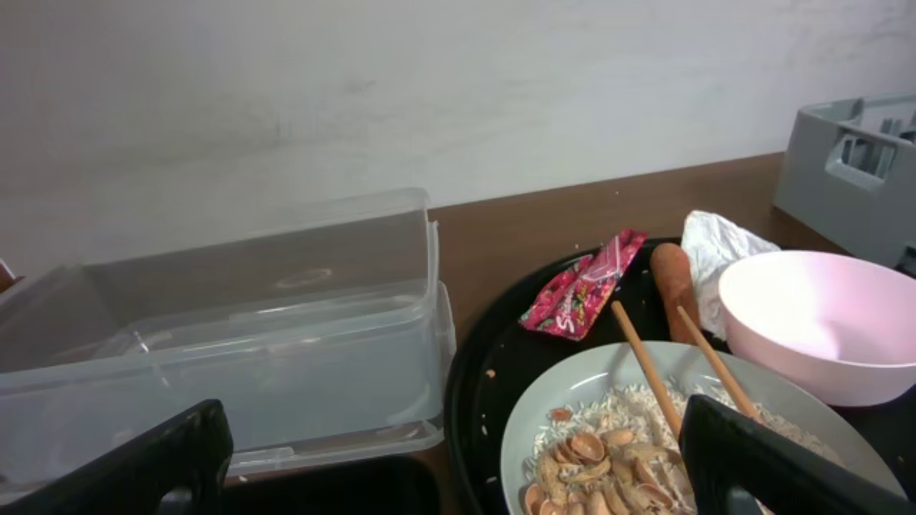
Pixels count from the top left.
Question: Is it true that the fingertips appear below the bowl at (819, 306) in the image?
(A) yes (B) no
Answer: (A) yes

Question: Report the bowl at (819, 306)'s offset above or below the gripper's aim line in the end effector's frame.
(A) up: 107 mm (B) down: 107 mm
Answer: (B) down: 107 mm

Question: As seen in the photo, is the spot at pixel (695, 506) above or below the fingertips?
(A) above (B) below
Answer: (B) below

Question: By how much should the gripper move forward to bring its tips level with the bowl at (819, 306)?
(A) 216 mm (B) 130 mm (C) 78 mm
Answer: (A) 216 mm

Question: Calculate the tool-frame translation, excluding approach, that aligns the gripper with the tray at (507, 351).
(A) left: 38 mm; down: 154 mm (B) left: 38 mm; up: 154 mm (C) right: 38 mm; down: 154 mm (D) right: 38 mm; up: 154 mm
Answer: (C) right: 38 mm; down: 154 mm

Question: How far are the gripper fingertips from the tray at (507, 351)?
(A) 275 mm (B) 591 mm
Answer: (A) 275 mm

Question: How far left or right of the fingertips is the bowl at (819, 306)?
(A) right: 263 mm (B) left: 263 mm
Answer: (A) right: 263 mm

